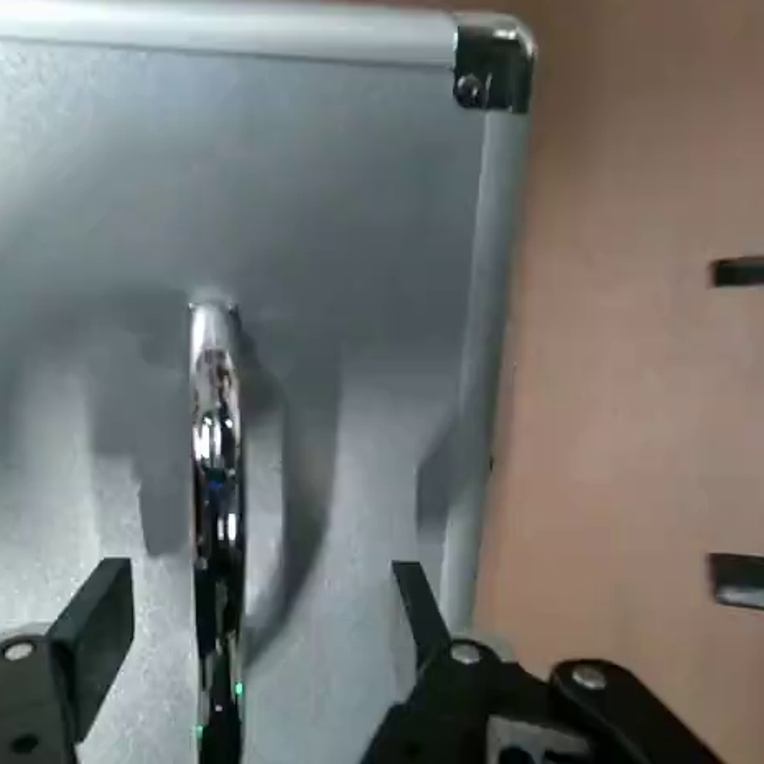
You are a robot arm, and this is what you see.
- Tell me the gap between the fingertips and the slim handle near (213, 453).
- 1.9 inches
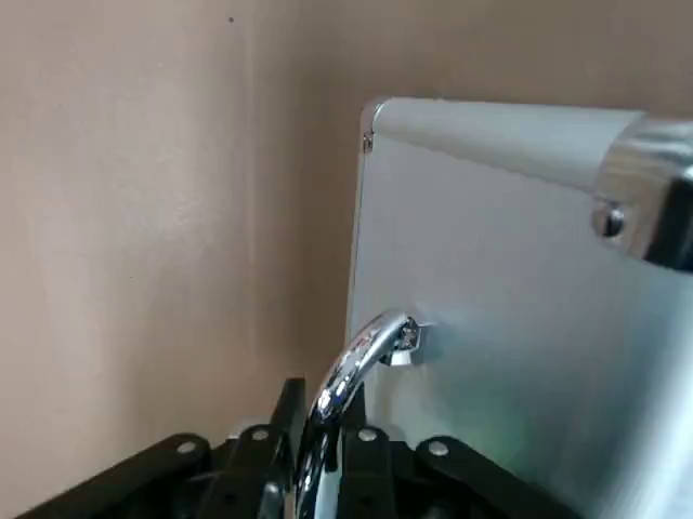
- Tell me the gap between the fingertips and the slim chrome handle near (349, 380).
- 0.8 inches
